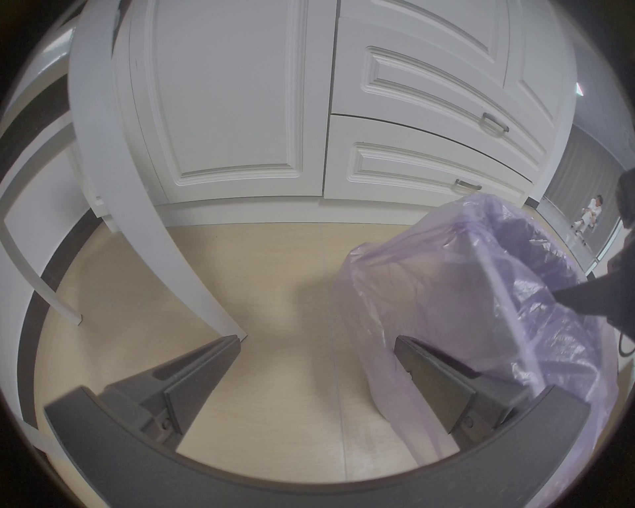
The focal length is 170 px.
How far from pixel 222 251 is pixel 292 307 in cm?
21.7

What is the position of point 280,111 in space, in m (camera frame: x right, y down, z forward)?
(-0.065, -0.253, 0.246)

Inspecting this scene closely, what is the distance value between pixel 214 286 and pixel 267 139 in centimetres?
30.3

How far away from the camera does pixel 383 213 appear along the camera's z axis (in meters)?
0.44

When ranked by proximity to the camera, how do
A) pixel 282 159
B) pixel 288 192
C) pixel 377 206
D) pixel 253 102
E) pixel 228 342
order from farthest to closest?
pixel 377 206 → pixel 288 192 → pixel 282 159 → pixel 253 102 → pixel 228 342

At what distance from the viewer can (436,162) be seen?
32.3 centimetres

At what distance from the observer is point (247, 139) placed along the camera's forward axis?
0.908 ft

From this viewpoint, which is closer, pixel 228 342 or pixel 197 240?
pixel 228 342

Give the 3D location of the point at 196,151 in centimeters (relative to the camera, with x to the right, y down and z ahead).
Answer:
(-24.9, -21.2, 27.6)

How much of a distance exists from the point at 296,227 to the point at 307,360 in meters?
0.31

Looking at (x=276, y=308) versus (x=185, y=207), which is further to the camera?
(x=185, y=207)

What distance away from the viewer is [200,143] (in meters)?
0.27

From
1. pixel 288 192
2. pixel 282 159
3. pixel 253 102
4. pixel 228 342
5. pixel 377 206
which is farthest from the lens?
pixel 377 206

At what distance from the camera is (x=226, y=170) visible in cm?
32.1

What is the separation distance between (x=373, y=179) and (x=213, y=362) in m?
0.41

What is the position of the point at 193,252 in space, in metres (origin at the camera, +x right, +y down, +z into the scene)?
(-0.297, -0.004, 0.360)

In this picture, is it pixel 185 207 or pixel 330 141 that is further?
pixel 185 207

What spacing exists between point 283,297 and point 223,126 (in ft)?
1.13

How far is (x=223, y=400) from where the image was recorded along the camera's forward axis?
0.18 m

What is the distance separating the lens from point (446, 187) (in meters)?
0.37

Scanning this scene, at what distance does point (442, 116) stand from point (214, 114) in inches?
17.63

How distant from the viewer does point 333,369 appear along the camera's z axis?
226 mm

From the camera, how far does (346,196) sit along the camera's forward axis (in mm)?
387
